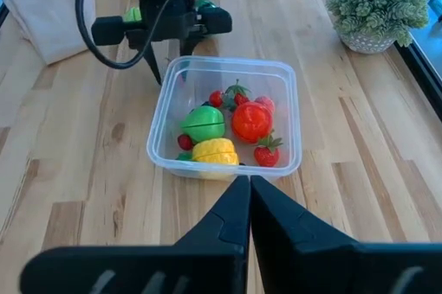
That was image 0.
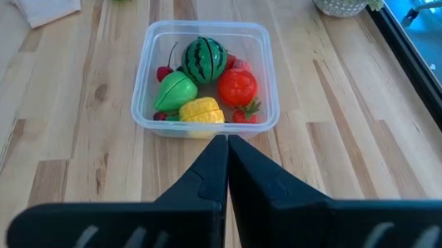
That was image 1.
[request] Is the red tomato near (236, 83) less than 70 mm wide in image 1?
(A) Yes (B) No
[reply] A
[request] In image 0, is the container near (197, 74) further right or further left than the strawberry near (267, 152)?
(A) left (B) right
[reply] A
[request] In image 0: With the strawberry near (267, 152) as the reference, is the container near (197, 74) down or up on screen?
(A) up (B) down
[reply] A
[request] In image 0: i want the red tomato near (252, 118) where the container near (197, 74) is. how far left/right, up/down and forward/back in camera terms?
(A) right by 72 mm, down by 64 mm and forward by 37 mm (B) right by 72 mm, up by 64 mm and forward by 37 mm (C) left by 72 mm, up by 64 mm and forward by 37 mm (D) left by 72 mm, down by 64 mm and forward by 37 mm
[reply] C
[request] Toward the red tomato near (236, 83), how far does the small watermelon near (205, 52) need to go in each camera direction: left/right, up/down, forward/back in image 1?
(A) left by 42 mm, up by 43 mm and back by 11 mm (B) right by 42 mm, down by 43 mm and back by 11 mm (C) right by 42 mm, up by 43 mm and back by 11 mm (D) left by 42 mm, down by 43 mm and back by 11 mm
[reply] B
